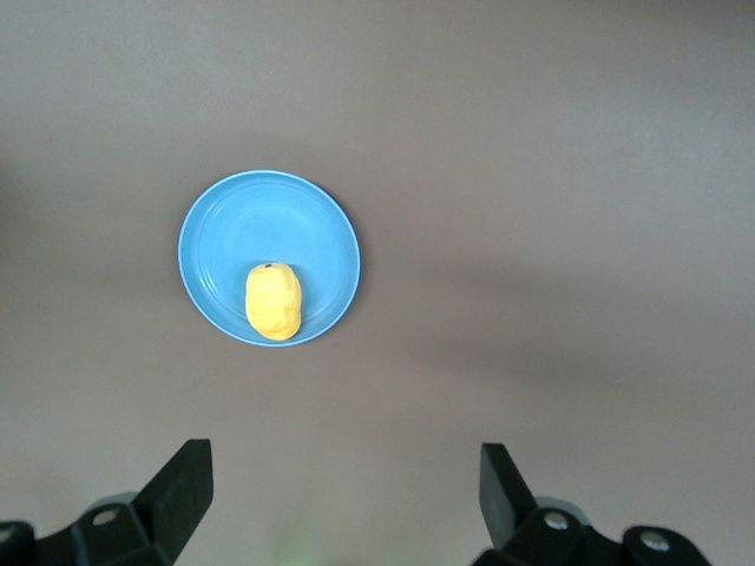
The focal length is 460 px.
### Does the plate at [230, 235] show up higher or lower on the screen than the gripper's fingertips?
higher

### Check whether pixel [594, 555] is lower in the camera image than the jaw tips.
yes

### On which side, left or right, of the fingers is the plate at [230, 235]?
left

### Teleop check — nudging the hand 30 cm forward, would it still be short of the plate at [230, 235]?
yes

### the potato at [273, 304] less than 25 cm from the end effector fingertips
no

